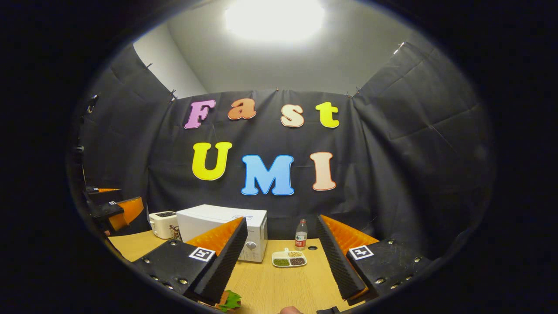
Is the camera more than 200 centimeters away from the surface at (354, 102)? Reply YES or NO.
NO
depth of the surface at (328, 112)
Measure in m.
The surface at (328, 112) sits about 1.033 meters away.
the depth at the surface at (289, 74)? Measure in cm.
Estimated at 205.2 centimeters.
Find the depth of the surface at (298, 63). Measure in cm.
Its depth is about 176.6 centimeters.
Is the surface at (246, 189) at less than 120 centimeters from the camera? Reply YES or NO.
YES
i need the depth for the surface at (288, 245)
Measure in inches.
That's 24.9 inches.
